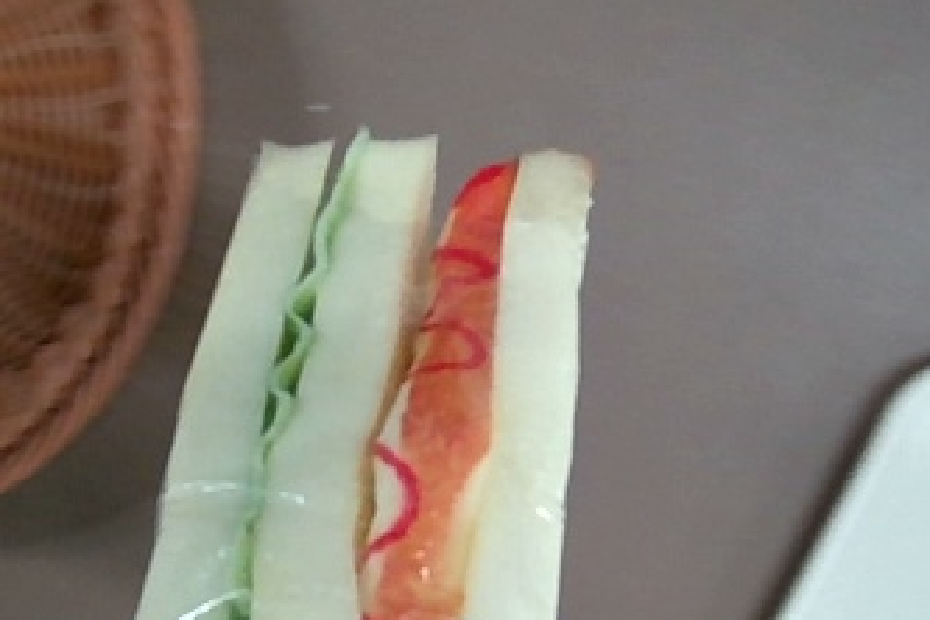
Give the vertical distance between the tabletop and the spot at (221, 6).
0 millimetres.
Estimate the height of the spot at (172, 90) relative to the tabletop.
51 millimetres.
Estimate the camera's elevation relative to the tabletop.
397 millimetres.
